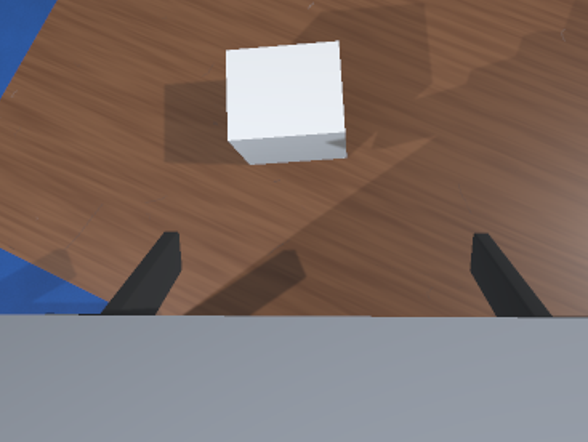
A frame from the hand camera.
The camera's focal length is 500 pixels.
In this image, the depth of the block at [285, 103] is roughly 19.7 cm.
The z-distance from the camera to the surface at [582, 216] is 22.0 cm.
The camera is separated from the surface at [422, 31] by 23.8 cm.
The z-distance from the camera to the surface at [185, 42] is 25.2 cm.
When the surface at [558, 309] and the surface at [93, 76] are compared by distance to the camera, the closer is the surface at [558, 309].
